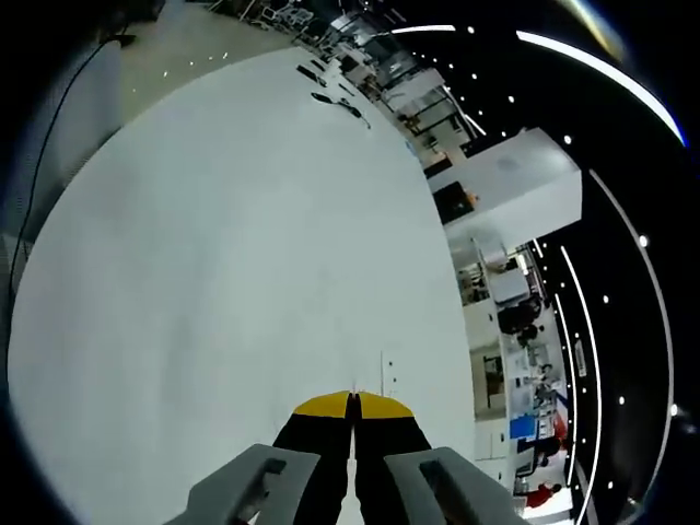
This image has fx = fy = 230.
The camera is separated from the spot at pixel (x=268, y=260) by 0.3 m.
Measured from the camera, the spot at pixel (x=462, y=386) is 0.7 m away.
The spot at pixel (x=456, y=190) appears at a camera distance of 2.3 m.
